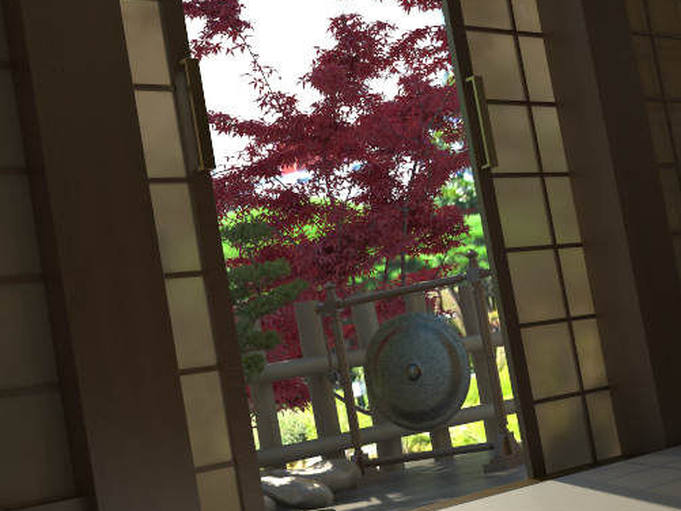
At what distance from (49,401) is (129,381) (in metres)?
0.18

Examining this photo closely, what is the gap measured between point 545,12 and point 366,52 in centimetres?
371

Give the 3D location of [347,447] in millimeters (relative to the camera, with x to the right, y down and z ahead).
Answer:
(37, 1044, 6507)

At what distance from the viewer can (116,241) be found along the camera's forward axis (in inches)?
110

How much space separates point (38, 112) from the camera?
2.73 meters

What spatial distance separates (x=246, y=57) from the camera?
10750mm

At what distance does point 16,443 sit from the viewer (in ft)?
8.65

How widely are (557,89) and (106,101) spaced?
74.0 inches

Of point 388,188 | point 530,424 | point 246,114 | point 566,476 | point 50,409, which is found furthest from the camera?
point 246,114

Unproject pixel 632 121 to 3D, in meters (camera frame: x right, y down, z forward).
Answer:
(1.00, -0.46, 4.14)

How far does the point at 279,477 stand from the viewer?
513cm

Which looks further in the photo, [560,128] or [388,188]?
[388,188]

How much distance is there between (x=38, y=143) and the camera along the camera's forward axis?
8.96 ft

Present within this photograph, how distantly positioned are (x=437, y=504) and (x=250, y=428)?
2.12 feet

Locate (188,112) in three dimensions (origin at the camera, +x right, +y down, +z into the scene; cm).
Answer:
(-40, -38, 322)

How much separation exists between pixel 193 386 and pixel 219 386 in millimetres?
78

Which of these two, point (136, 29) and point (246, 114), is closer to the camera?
point (136, 29)

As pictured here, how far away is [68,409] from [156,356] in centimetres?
23

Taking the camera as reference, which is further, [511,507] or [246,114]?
[246,114]

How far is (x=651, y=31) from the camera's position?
14.7 ft

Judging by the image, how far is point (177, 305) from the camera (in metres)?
3.09

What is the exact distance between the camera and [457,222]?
8.52 meters

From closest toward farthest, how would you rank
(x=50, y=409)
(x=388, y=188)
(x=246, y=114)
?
(x=50, y=409) < (x=388, y=188) < (x=246, y=114)
